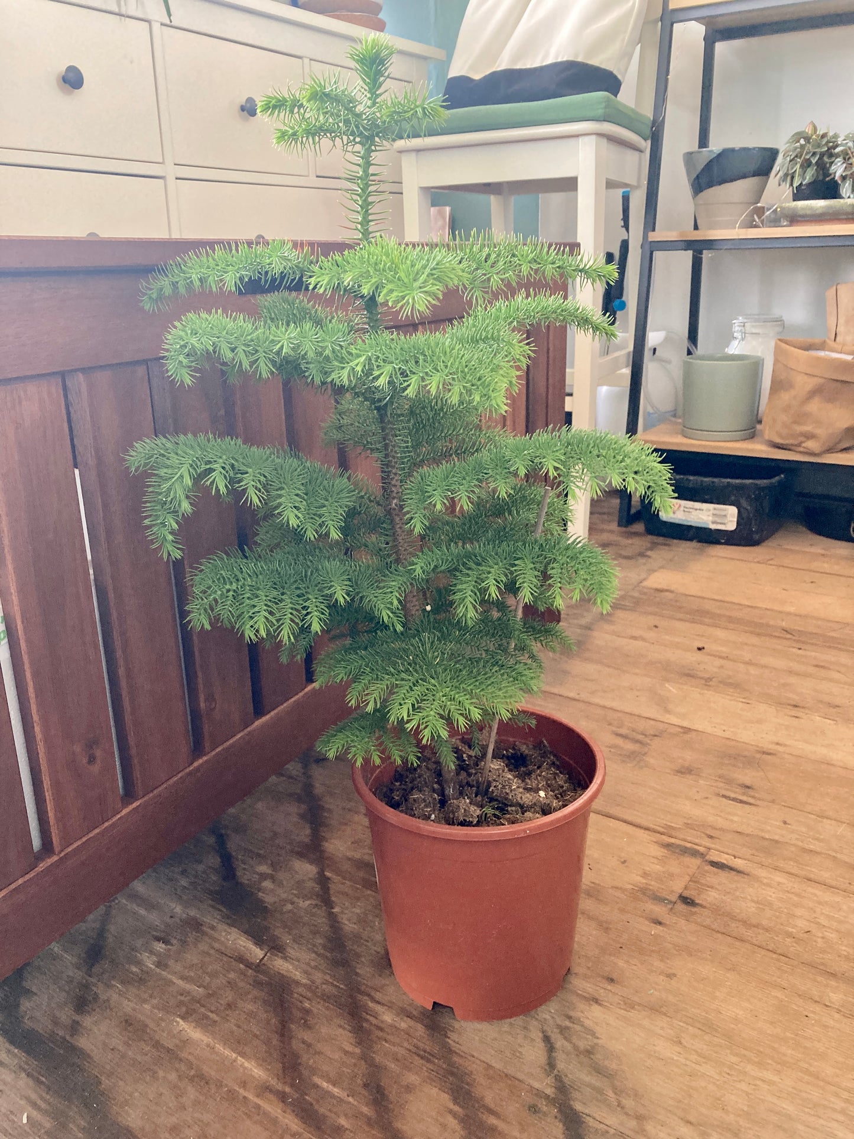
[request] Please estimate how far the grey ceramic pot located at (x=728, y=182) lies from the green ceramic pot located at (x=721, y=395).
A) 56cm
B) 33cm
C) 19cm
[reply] B) 33cm
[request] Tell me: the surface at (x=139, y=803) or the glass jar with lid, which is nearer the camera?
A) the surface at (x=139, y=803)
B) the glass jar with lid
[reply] A) the surface at (x=139, y=803)
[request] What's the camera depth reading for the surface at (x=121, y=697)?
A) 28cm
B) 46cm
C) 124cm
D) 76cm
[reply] C) 124cm
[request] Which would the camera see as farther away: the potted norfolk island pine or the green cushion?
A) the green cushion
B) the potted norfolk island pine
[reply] A) the green cushion
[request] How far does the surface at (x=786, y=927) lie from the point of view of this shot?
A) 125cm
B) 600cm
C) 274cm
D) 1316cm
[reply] A) 125cm
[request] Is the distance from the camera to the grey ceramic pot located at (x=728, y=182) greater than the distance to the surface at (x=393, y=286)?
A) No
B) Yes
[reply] B) Yes
